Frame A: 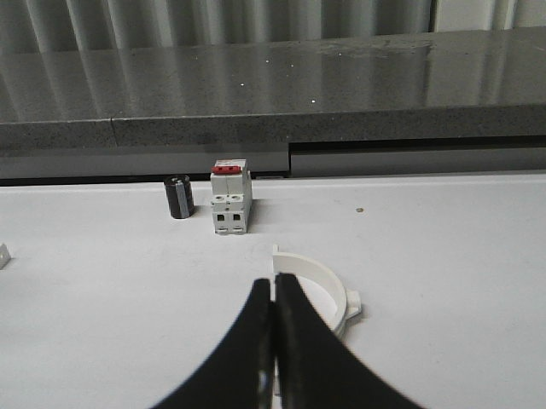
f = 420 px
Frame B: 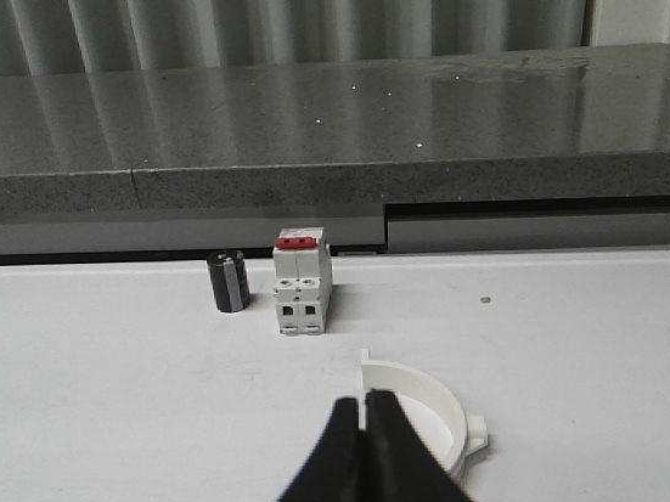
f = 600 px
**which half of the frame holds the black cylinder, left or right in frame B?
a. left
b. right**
a

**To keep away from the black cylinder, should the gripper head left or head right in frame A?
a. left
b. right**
b

